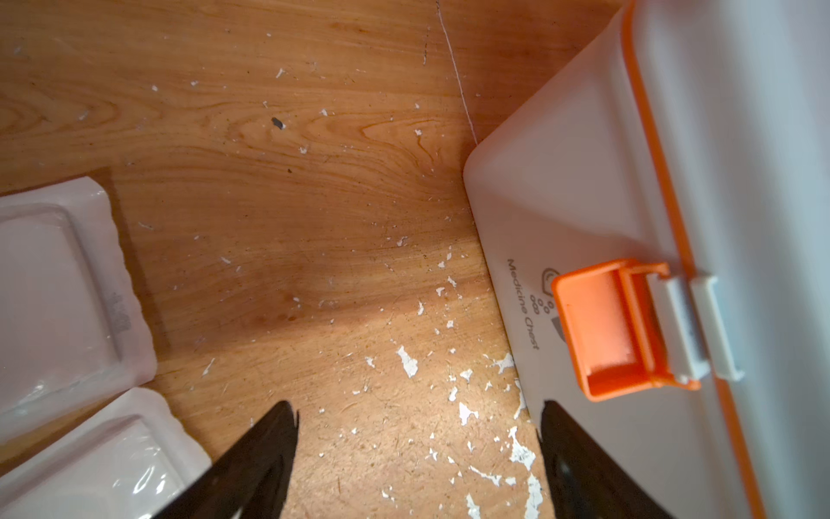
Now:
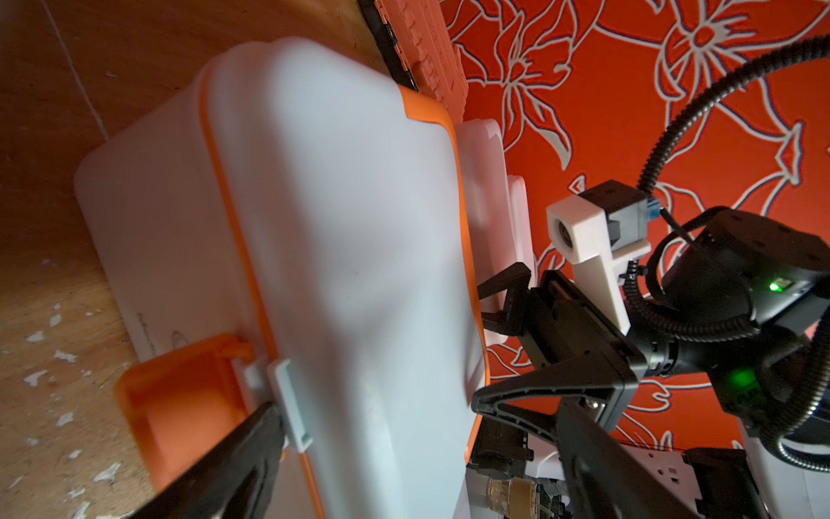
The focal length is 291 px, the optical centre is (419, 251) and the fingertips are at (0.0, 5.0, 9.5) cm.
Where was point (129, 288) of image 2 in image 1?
[498, 238]
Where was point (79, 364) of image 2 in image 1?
[457, 289]
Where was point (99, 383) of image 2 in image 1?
[465, 306]
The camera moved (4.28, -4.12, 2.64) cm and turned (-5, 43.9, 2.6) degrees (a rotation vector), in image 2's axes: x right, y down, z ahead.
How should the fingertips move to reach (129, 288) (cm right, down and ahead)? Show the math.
In image 1: (498, 238)
Lens distortion: small
Without the rotation = (498, 238) rotated by (5, -43.9, -2.6) degrees = (258, 210)
Shift in x = 258 - 129 = 129 px
Pixels from centre = 258 - 419 = -161 px
Depth = (focal length * move right - pixels from centre * move ahead) / shift = (291 * 4.28 - (-161) * 2.64) / 129 = (1245.48 - (-425.04)) / 129 = 1670.52 / 129 = 12.9 cm
Right of the camera = (x - centre x) * depth / focal length = (129 - 419) * 12.9 / 291 = -12.9 cm
Down from the camera = (y - centre y) * depth / focal length = (288 - 251) * 12.9 / 291 = 1.6 cm
Offset = (right, down, depth) - fingertips = (-12.9, 1.6, 12.9) - (0.0, 5.0, 9.5) = (-12.9, -3.4, 3.4) cm
Between the fingers? no
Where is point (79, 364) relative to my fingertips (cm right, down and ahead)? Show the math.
In image 1: (457, 289)
Lens distortion: small
Without the rotation = (457, 289) rotated by (5, -43.9, -2.6) degrees = (206, 272)
Shift in x = 206 - 79 = 127 px
Pixels from centre = 206 - 419 = -213 px
Depth = (focal length * move right - pixels from centre * move ahead) / shift = (291 * 4.28 - (-213) * 2.64) / 127 = (1245.48 - (-562.32)) / 127 = 1807.8 / 127 = 14.2 cm
Right of the camera ~ -16.7 cm
Down from the camera ~ 5.2 cm
Offset = (right, down, depth) - fingertips = (-16.7, 5.2, 14.2) - (0.0, 5.0, 9.5) = (-16.7, 0.2, 4.7) cm
Between the fingers? no
